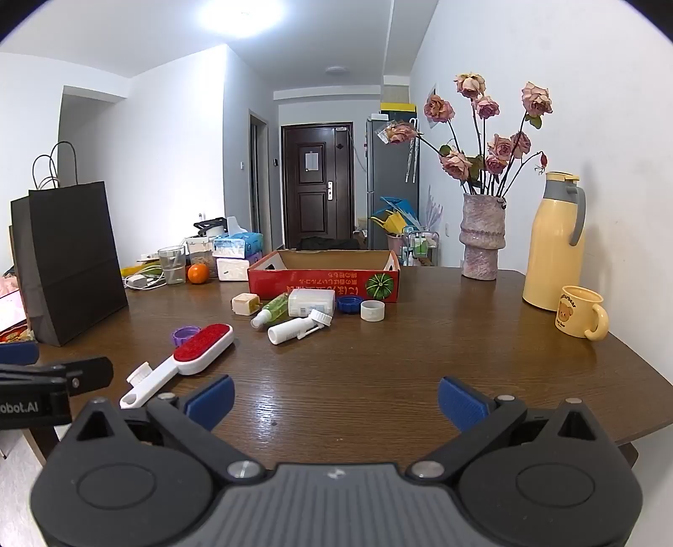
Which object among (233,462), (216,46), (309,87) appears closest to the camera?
(233,462)

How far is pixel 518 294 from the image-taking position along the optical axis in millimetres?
695

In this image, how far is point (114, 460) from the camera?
0.157ft

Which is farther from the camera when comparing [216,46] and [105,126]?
[105,126]

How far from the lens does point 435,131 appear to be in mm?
2220

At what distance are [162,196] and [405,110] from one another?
2.832 meters

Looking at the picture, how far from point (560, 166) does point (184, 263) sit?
1158 mm

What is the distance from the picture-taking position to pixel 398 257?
2836 millimetres

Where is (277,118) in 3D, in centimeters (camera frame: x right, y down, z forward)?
(-99.8, -304.7, 443.0)

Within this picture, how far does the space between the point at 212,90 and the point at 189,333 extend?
3.141 m

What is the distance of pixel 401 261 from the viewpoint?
271.4 cm

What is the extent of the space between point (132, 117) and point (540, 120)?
153.17 inches

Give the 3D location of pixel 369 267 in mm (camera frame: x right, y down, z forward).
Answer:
(86, -99, 861)

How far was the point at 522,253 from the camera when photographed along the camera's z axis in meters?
1.002

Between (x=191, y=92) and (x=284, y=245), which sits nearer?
(x=191, y=92)

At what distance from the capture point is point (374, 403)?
351mm

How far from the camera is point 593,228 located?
22.71 inches

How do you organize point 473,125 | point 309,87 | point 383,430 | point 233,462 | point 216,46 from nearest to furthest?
point 233,462, point 383,430, point 473,125, point 216,46, point 309,87

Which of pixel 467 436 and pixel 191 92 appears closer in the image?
pixel 467 436

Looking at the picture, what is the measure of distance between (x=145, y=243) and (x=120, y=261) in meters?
0.514

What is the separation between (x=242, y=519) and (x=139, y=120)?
3971 mm

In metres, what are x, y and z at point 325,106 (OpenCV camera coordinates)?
(-0.206, -3.173, 4.317)

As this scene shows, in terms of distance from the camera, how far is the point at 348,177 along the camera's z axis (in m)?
4.740
